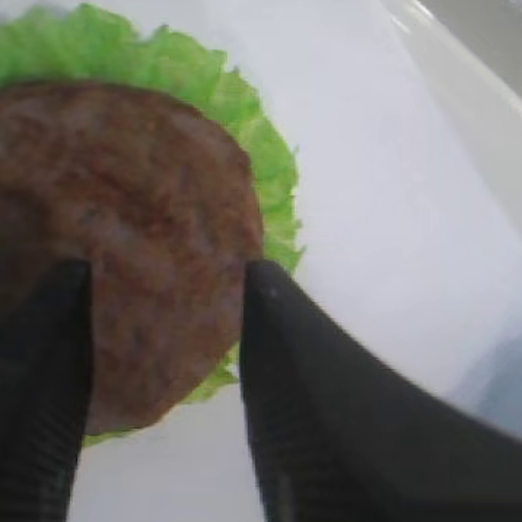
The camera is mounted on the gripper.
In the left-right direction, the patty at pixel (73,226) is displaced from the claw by 2.2 cm to the left.
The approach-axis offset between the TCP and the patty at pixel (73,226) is 4.3 cm.
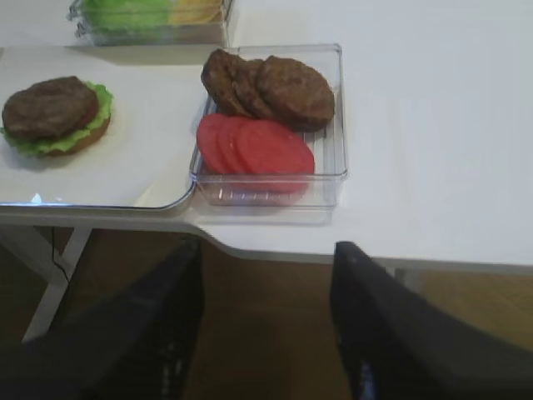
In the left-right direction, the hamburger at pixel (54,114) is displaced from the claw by 21.1 cm to the left.
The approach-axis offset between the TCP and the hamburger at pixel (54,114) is 30.4 cm.
